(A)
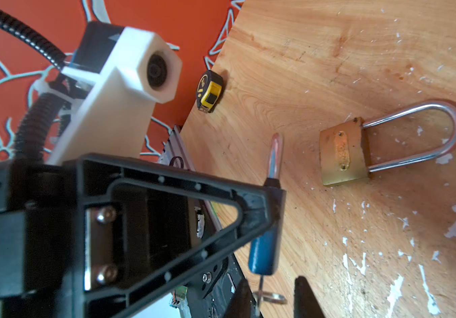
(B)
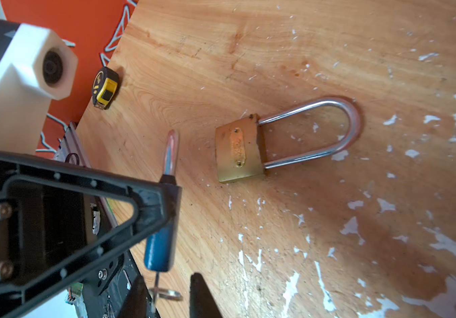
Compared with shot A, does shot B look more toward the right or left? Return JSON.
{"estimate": "right"}
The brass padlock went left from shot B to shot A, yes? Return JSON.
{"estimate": "no"}
